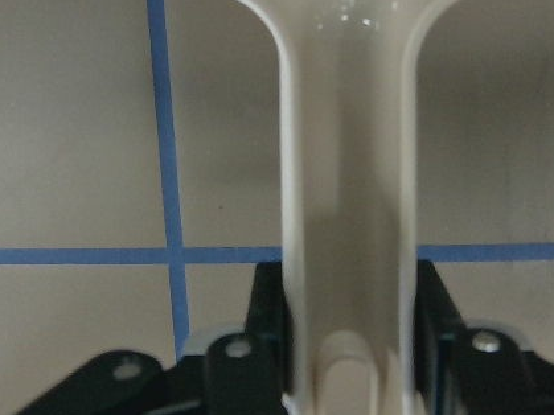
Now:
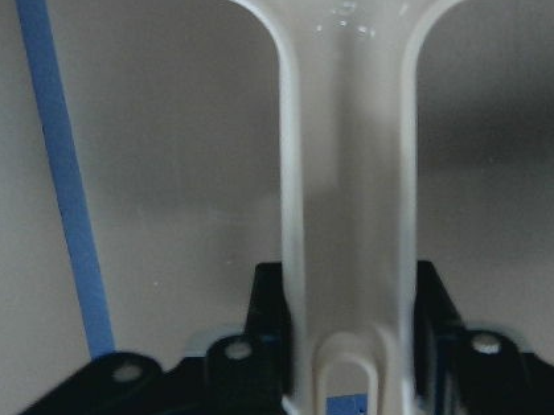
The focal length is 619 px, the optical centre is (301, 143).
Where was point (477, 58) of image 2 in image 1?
hidden
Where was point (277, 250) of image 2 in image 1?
hidden
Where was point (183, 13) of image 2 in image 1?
out of view
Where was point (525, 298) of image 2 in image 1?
[453, 186]
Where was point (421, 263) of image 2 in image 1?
on the gripper
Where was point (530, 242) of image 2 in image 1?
[457, 147]
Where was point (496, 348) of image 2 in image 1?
on the gripper
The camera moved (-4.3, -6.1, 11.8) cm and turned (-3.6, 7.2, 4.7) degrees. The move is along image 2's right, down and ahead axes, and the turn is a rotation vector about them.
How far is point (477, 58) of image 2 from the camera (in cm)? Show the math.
In image 1: hidden, so can't triangulate
Depth by eye ≈ 21.2 cm
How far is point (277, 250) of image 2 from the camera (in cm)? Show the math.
In image 1: hidden, so can't triangulate
Depth by eye ≈ 22.5 cm
